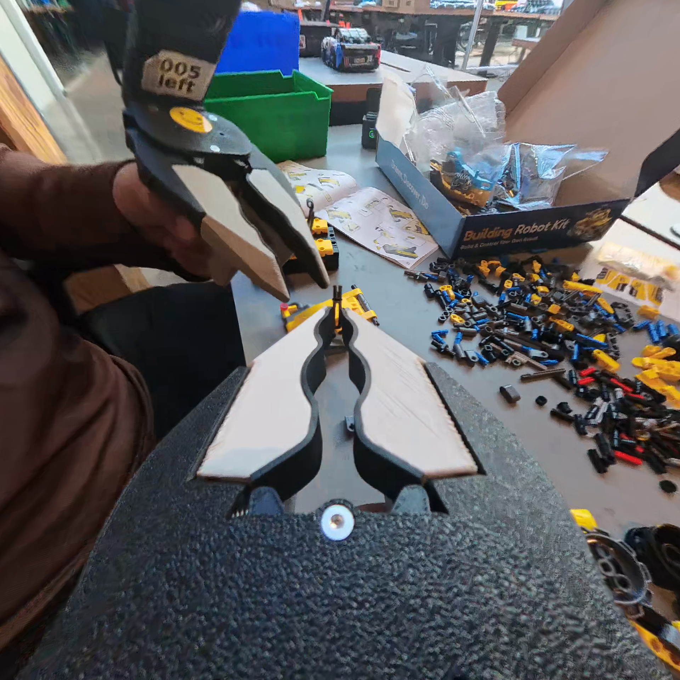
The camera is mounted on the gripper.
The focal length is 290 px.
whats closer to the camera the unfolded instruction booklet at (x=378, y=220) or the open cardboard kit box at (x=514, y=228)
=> The open cardboard kit box
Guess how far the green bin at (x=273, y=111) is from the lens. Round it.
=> About 19 inches
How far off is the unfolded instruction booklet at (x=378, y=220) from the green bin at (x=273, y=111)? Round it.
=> About 11 inches
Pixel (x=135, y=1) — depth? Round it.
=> About 6 inches
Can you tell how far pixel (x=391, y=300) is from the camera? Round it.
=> About 12 inches
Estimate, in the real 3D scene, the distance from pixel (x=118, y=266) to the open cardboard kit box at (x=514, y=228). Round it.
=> About 41 inches
